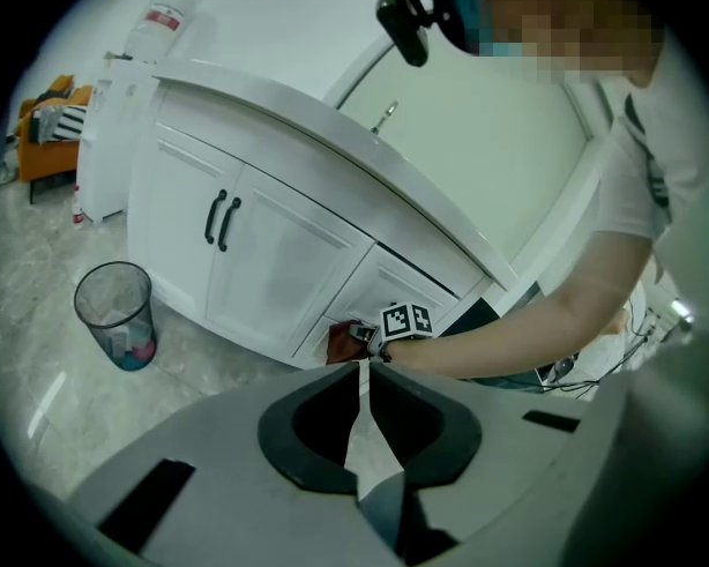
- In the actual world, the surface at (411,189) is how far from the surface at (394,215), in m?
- approximately 0.062 metres
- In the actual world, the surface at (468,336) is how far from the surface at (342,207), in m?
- approximately 0.315 metres
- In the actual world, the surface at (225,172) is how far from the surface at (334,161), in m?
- approximately 0.204 metres
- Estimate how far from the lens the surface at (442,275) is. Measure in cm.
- approximately 37.7 centimetres
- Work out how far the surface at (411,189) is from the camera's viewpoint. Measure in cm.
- approximately 25.1 centimetres
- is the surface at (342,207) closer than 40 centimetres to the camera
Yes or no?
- yes
